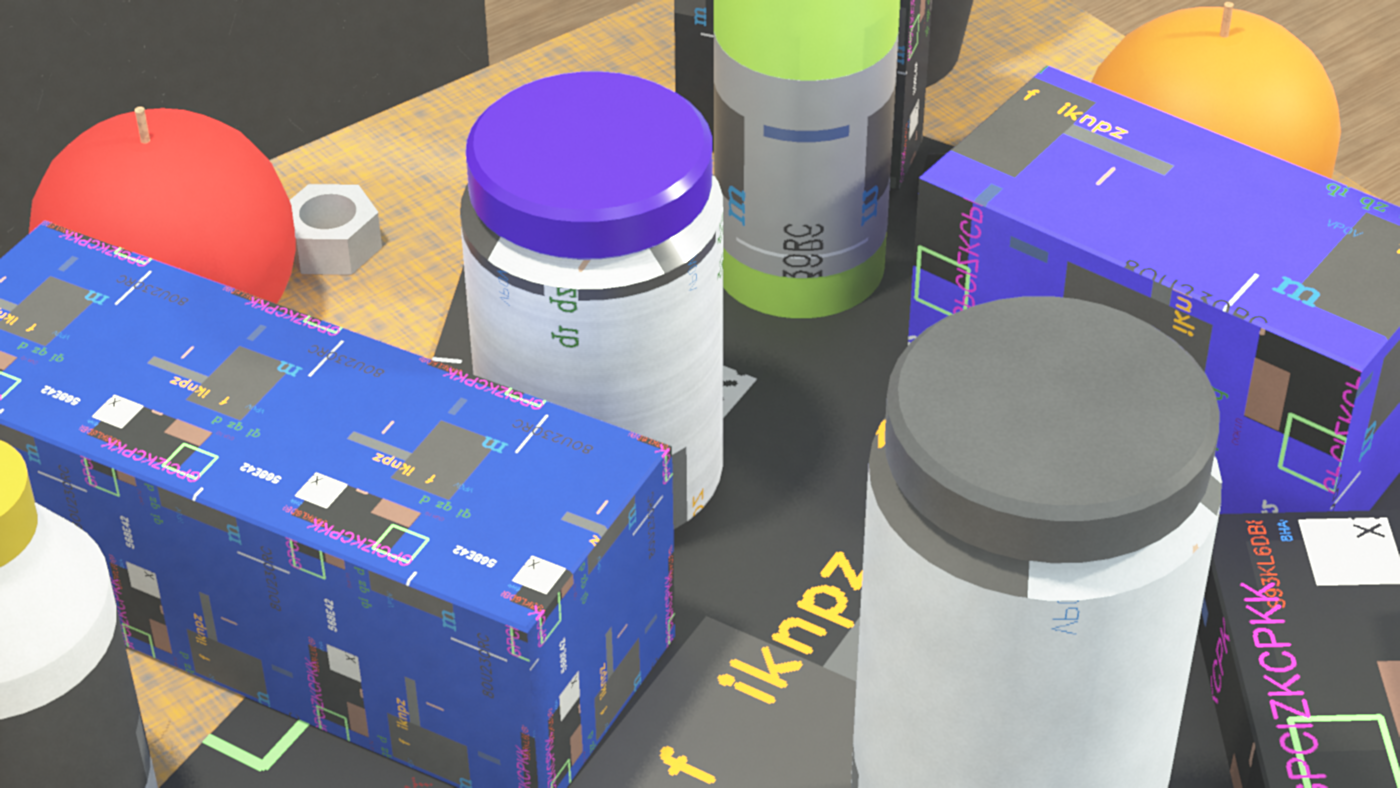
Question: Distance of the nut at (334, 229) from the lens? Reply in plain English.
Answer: Along the camera's viewing axis, the nut at (334, 229) is 29.3 inches out.

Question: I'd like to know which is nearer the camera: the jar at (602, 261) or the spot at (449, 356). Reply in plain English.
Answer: The nearer to the camera, of the jar at (602, 261) and the spot at (449, 356), is the jar at (602, 261).

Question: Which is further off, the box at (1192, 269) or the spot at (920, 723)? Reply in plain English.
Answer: Comparing the box at (1192, 269) with the spot at (920, 723), the object at greater depth is the box at (1192, 269).

